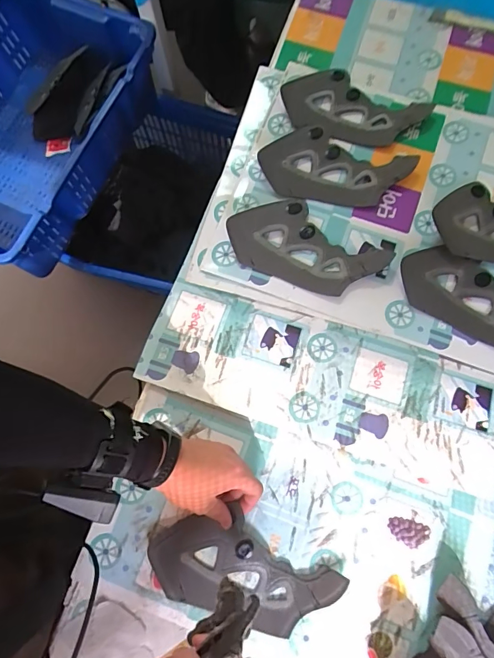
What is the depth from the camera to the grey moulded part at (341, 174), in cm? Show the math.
Edges: (258, 151), (408, 176)
Real size parallel to the image plane ≈ 23.3 cm
Size in pixels = sqrt((408 - 258)^2 + (176 - 151)^2) = 152 px
Focal length ≈ 400 px
Depth = focal length * real size / size in pixels = 400 * 23.3 / 152 = 61.3 cm
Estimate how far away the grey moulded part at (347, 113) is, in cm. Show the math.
Edges: (281, 86), (419, 123)
Real size parallel to the image plane ≈ 22.9 cm
Size in pixels = sqrt((419 - 281)^2 + (123 - 86)^2) = 143 px
Depth = focal length * real size / size in pixels = 400 * 22.9 / 143 = 64.1 cm
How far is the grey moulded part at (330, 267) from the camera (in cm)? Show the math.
Edges: (229, 216), (379, 272)
Real size parallel to the image plane ≈ 22.8 cm
Size in pixels = sqrt((379 - 229)^2 + (272 - 216)^2) = 160 px
Depth = focal length * real size / size in pixels = 400 * 22.8 / 160 = 57.0 cm
